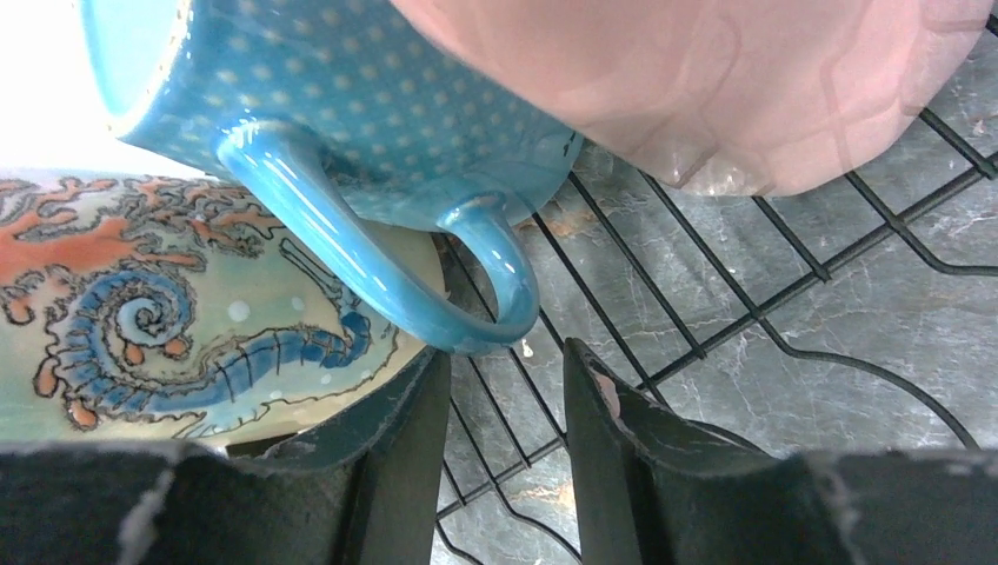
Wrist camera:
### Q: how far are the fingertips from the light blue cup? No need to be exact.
about 9 cm

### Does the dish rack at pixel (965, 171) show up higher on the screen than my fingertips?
yes

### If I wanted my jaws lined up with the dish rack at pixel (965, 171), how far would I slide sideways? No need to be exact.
right: 11 cm

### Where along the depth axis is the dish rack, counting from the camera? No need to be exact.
about 12 cm

